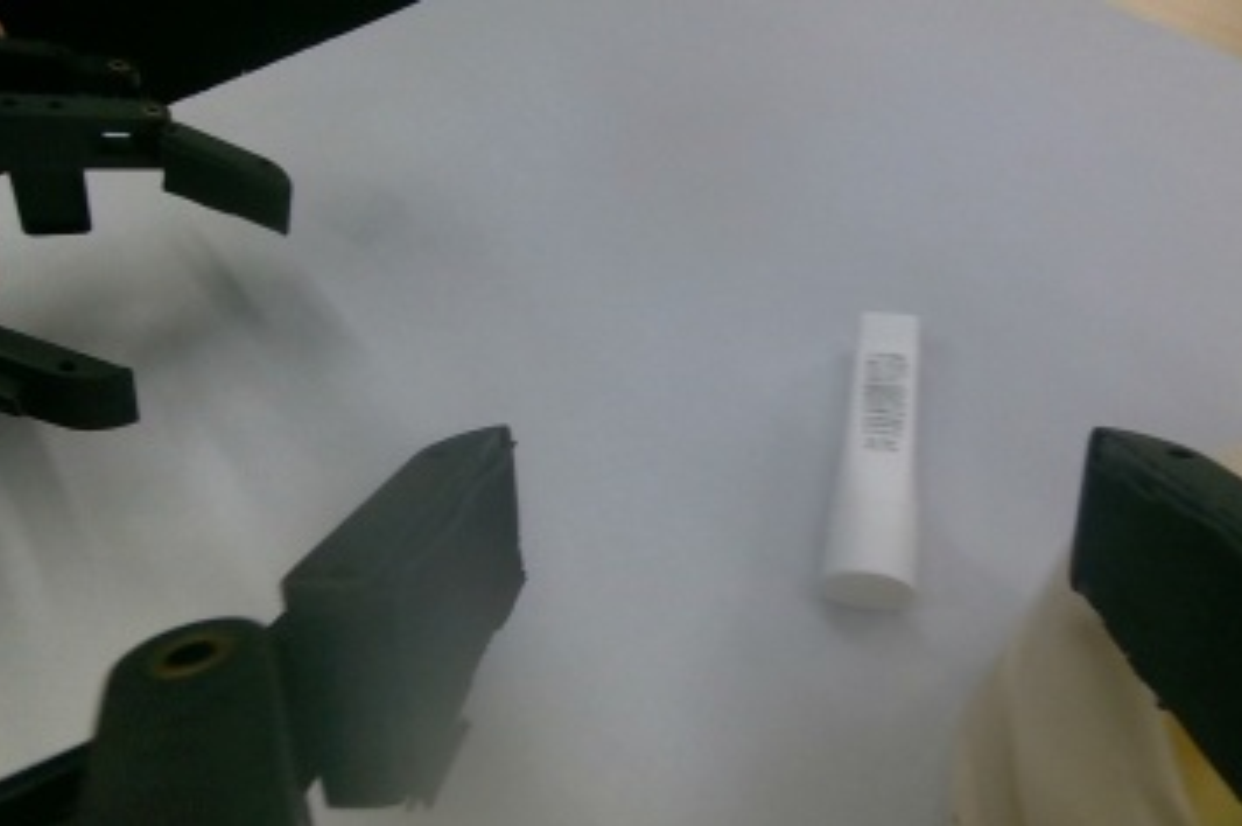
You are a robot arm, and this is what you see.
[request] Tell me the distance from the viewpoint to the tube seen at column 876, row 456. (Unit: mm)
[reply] 205
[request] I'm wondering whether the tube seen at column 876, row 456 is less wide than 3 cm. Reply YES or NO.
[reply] YES.
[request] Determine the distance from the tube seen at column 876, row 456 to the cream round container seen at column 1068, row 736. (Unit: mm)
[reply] 111
